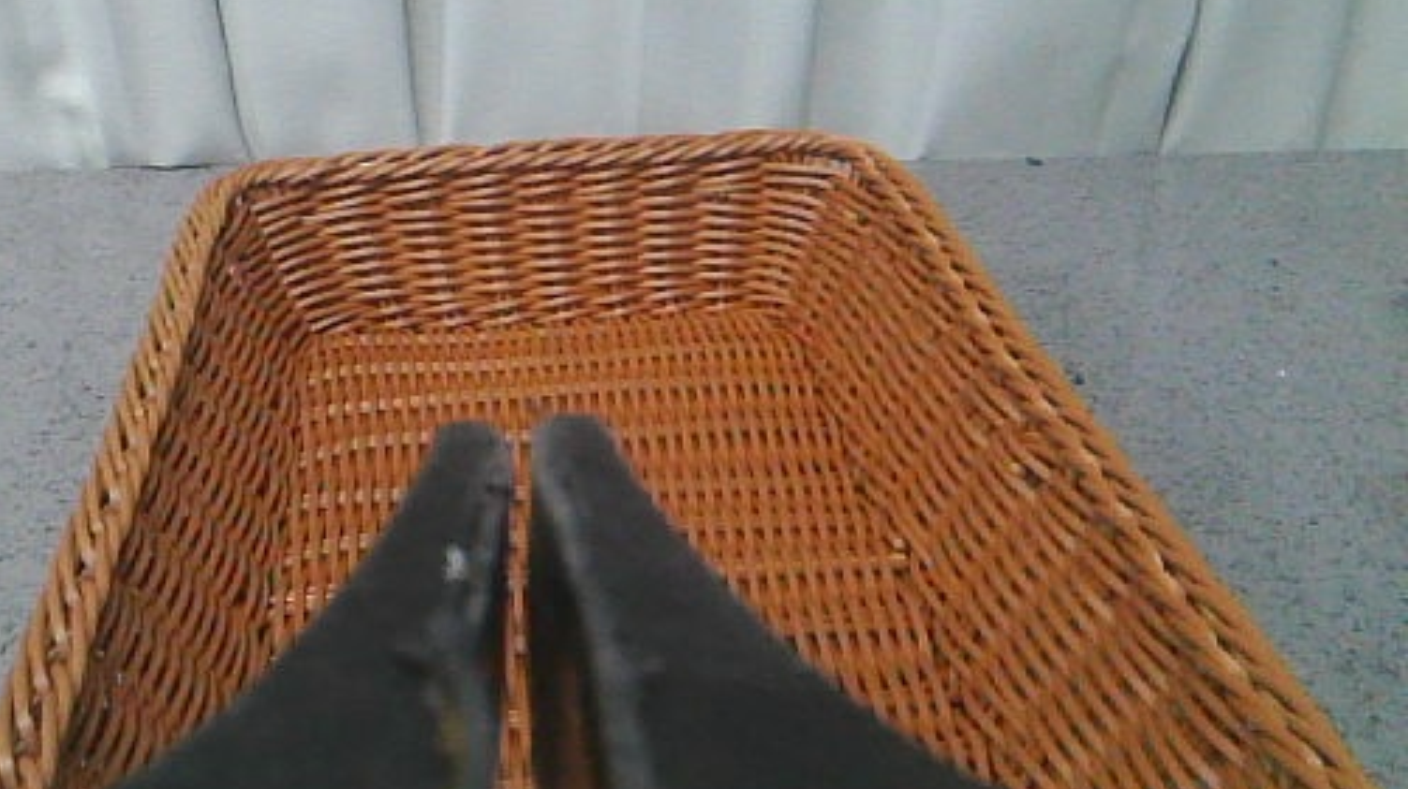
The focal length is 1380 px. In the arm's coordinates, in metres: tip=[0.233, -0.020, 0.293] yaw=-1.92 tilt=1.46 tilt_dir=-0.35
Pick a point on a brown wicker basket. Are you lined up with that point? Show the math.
Brown wicker basket: pixel (830, 400)
Spot straight below the gripper: below the picture
Error right in the picture ~ 0.111 m
Error up in the picture ~ 0.272 m
Picture right, in the arm's axes = (cos(yaw), sin(yaw)) = (cos(-1.92), sin(-1.92)) = (-0.342, -0.940)
Picture up, in the arm's axes = (-sin(yaw), cos(yaw)) = (0.940, -0.342)
Move = error right * picture right + error up * picture up = 0.111 * (-0.342, -0.940) + 0.272 * (0.940, -0.342) = (0.218, -0.197) m
New position = tip + move = (0.233, -0.020) + (0.218, -0.197) = (0.451, -0.217) m
Distance to move = sqrt(0.218**2 + (-0.197)**2) = 0.294 m
Lined up (within 0.02 m)? 0.294 >= 0.02, so no
